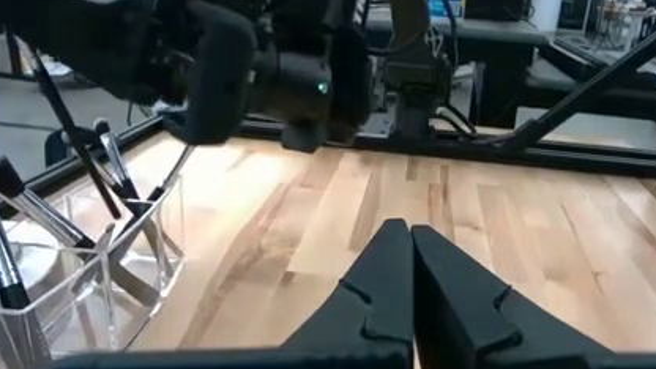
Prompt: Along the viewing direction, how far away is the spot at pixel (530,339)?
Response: 6.0cm

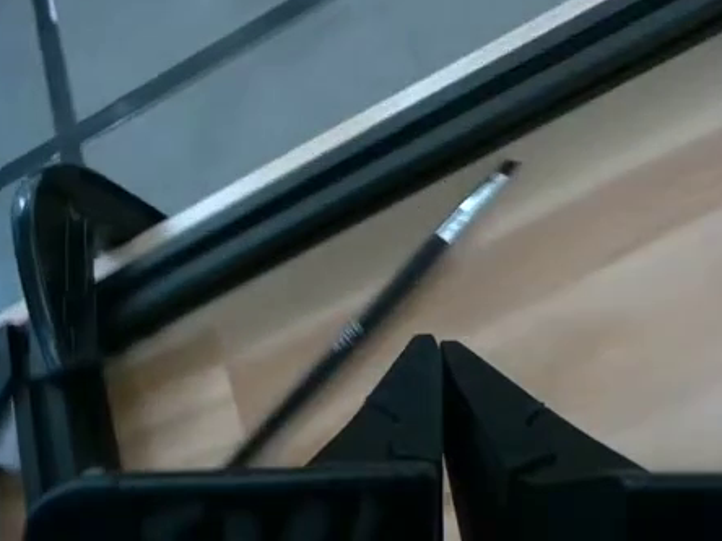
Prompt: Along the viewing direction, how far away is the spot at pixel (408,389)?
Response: 7.9cm

